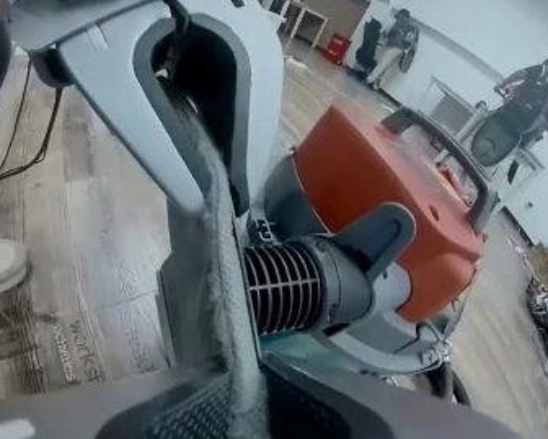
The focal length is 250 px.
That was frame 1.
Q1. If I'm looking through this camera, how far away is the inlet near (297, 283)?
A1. ~128mm

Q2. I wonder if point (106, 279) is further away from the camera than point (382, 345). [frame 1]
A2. yes

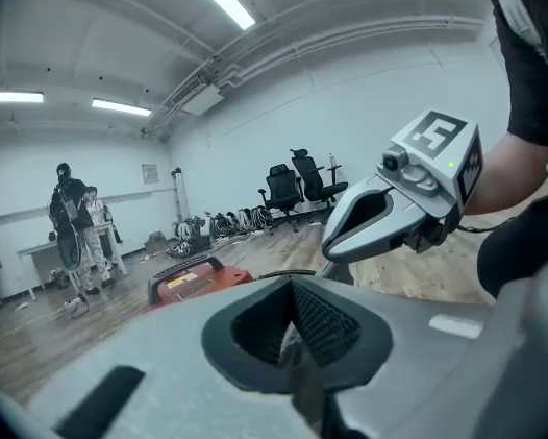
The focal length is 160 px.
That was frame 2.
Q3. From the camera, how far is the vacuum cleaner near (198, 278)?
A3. ~294mm

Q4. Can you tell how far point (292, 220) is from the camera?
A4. ~2754mm

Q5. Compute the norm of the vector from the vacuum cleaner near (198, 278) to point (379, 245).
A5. ~310mm

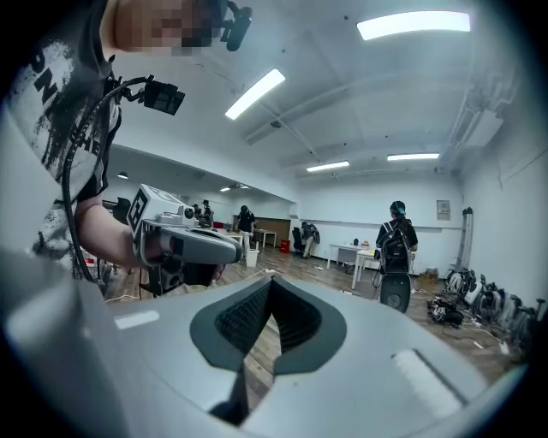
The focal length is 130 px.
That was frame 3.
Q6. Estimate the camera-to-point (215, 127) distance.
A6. ~2783mm

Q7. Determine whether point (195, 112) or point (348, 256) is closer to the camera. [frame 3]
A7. point (195, 112)

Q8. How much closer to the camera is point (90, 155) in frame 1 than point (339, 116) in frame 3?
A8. 1706mm

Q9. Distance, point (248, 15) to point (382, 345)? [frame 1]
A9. ~252mm

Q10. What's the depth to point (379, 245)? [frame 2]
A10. ~122mm

